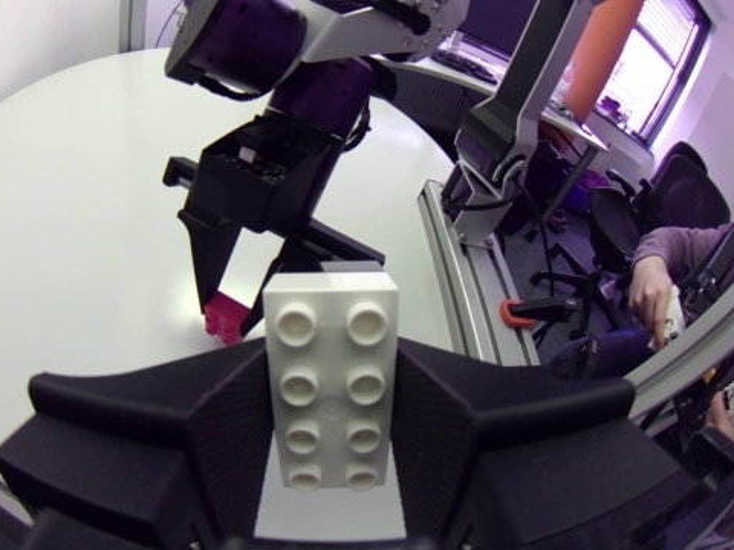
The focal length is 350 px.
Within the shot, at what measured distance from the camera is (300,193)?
17.2 centimetres

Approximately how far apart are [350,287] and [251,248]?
28.2 centimetres

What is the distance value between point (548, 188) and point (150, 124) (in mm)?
1827

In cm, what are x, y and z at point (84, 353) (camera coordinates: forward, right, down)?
(21.1, -22.8, 7.1)

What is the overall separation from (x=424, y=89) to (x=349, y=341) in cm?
227.6

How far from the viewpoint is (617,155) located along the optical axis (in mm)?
2349

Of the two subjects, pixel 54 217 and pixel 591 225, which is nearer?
pixel 54 217

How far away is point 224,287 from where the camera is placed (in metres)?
0.30

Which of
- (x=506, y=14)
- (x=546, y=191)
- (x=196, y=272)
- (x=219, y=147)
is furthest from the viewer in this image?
(x=546, y=191)

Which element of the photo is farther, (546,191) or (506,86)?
(546,191)

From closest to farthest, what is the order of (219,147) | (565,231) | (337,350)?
1. (337,350)
2. (219,147)
3. (565,231)

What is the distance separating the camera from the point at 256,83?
0.490 ft

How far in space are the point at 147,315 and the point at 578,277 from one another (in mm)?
1770

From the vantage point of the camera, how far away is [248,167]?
140 mm

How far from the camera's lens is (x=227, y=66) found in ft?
0.43

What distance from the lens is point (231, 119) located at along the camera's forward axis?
47.9 cm

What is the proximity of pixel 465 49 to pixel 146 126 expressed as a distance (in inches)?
76.89

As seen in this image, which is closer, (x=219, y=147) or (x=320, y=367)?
(x=320, y=367)

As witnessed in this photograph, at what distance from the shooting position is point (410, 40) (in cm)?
16.9

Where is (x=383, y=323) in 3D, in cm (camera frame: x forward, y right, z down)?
(8.2, 0.4, 1.1)

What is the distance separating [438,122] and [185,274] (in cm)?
225.0

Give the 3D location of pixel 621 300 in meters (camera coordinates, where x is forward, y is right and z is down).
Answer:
(1.663, 1.528, 0.181)

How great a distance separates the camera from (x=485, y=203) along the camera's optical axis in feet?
1.19
